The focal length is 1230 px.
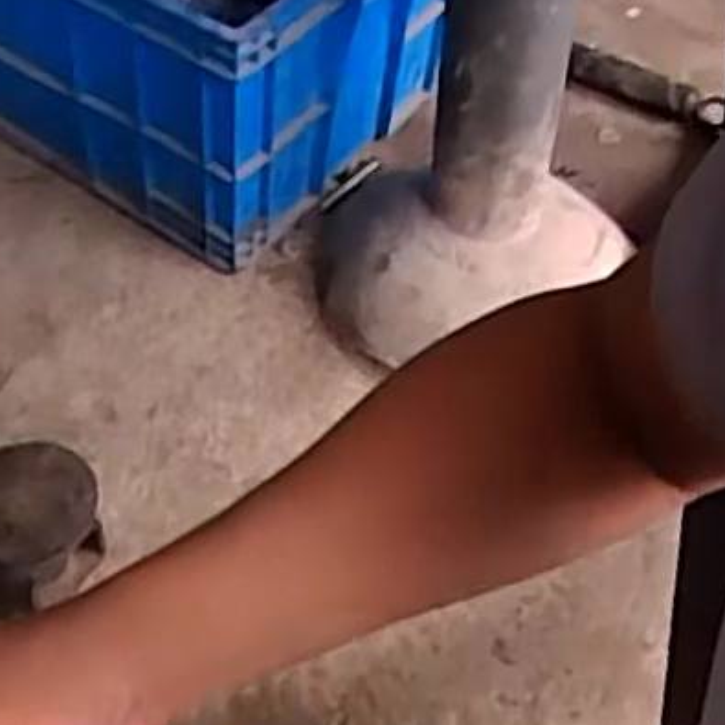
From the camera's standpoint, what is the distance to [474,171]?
1042mm

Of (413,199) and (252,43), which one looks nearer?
(252,43)

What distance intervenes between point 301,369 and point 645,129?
1.661 ft

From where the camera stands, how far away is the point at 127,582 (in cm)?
40.3

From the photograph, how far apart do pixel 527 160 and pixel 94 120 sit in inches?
16.14

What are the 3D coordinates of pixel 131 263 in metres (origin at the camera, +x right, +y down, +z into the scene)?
(-0.225, -0.097, 1.179)

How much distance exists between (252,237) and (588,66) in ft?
1.433

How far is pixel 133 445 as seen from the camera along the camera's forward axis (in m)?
1.055

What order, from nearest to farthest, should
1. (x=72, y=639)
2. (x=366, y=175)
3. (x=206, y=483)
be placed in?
(x=72, y=639)
(x=206, y=483)
(x=366, y=175)

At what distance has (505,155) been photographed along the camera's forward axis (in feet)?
3.373

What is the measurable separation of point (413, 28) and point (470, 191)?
0.867ft

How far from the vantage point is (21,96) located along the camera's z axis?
46.80 inches

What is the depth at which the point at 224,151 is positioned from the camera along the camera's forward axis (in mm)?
1069

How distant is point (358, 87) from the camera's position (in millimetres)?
1183

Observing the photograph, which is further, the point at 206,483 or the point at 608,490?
the point at 206,483

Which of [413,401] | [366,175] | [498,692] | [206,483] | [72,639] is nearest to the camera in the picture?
[72,639]

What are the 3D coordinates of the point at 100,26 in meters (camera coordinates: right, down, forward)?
(-0.226, -0.290, 1.032)

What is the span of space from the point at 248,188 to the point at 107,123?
0.151m

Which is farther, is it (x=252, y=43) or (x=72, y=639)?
(x=252, y=43)

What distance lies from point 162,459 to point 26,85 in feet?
1.322

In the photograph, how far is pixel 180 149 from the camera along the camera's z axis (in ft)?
3.575

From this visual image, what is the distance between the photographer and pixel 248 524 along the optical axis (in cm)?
42.8

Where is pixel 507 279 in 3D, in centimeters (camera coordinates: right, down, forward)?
(12.9, -7.5, 110.3)
